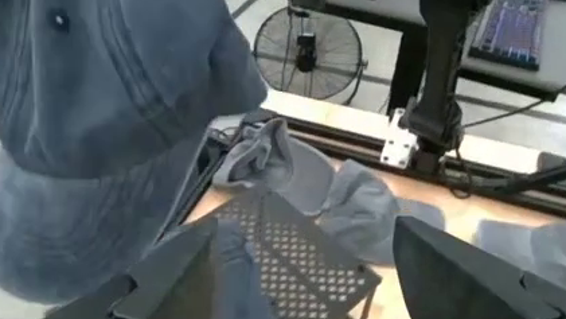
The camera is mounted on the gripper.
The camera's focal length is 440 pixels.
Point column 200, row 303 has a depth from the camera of 8.7 centimetres.
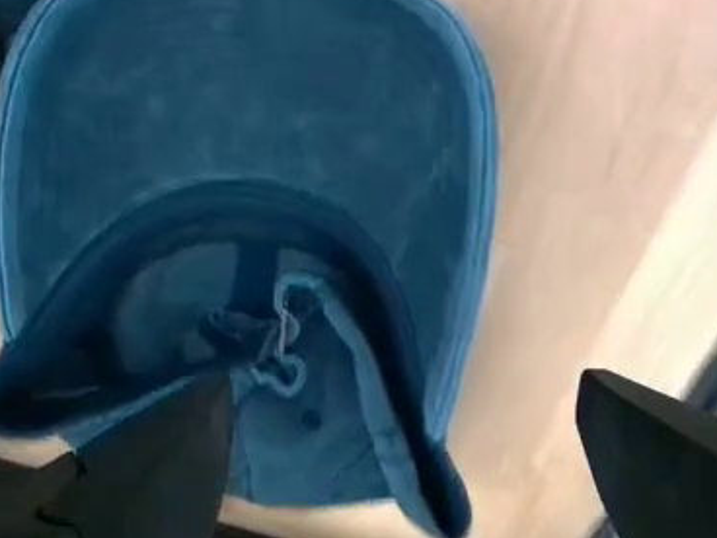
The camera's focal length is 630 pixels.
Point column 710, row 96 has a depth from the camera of 20.3 centimetres.
